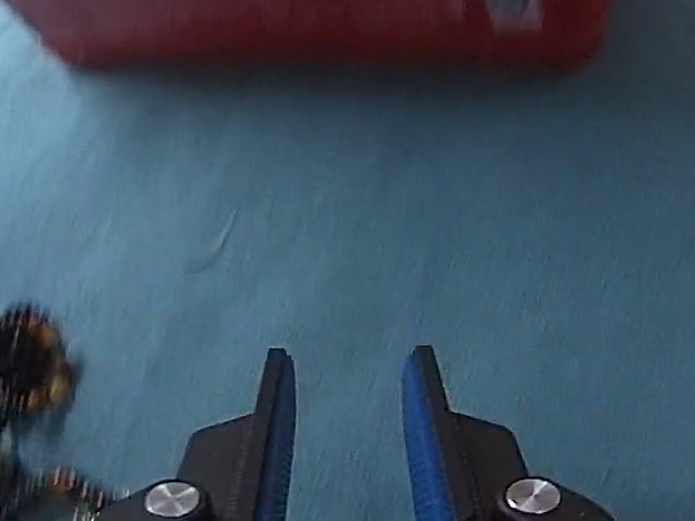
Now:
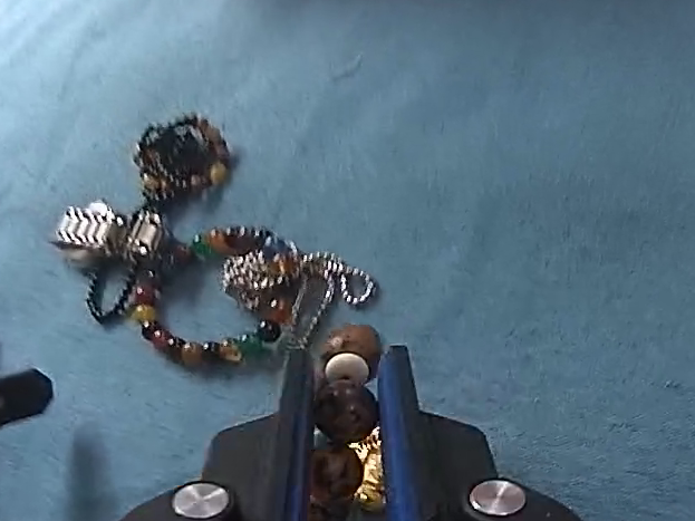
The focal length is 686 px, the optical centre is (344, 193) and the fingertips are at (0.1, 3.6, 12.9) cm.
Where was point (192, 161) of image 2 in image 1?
[29, 369]
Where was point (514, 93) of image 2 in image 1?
[419, 327]
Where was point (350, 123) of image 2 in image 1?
[208, 347]
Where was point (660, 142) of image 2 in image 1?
[615, 431]
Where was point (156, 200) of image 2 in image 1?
out of view
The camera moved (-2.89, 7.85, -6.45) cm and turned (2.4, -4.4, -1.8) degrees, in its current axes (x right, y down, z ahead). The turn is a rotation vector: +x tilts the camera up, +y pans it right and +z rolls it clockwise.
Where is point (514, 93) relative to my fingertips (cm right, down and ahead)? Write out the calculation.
Match in image 1: (419, 327)
Lens distortion: small
Corrected for the turn = (419, 327) rotated by (-2.4, 4.4, 1.8) degrees = (469, 362)
Disparity in y = 362 − 93 = 269 px
Pixels from centre = 362 − 193 = 169 px
Depth = (focal length × move down − pixels from centre × move ahead) / disparity = (686 × 7.85 − 169 × (-6.45)) / 269 = (5385.1 − (-1090.05)) / 269 = 6475.15 / 269 = 24.1 cm
Right of the camera ≈ 6.2 cm
Down from the camera ≈ -3.6 cm
Offset = (right, down, depth) − fingertips = (6.2, -3.6, 24.1) − (0.1, 3.6, 12.9) = (6.1, -7.2, 11.2) cm
Between the fingers? no
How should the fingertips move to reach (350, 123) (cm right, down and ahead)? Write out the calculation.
Match in image 1: (208, 347)
Lens distortion: small
Corrected for the turn = (208, 347) rotated by (-2.4, 4.4, 1.8) degrees = (256, 372)
Disparity in y = 372 − 123 = 249 px
Pixels from centre = 372 − 193 = 179 px
Depth = (focal length × move down − pixels from centre × move ahead) / disparity = (686 × 7.85 − 179 × (-6.45)) / 249 = (5385.1 − (-1154.55)) / 249 = 6539.65 / 249 = 26.3 cm
Right of the camera = (x − centre x) × depth / focal length = (350 − 344) × 26.3 / 686 = 0.2 cm
Down from the camera = (y − centre y) × depth / focal length = (123 − 193) × 26.3 / 686 = -2.7 cm
Offset = (right, down, depth) − fingertips = (0.2, -2.7, 26.3) − (0.1, 3.6, 12.9) = (0.1, -6.3, 13.4) cm
Between the fingers? no
